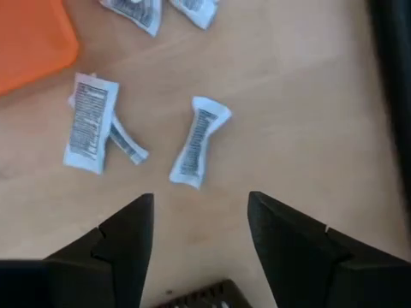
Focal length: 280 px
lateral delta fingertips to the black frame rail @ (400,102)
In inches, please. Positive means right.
5.6
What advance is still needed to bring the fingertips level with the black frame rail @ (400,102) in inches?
3.5
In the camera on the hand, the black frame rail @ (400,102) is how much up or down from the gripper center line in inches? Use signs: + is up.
1.0
